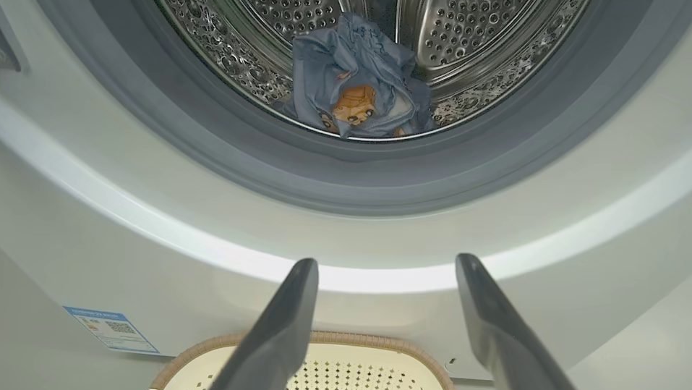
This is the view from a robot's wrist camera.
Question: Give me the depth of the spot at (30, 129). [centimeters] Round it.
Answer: ~23 centimeters

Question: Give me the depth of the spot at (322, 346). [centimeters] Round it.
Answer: ~35 centimeters

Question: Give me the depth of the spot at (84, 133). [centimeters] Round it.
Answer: ~24 centimeters

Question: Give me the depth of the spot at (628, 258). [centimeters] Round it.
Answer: ~24 centimeters

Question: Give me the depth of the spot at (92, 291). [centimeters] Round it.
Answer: ~33 centimeters

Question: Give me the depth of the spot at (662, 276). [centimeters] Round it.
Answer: ~25 centimeters

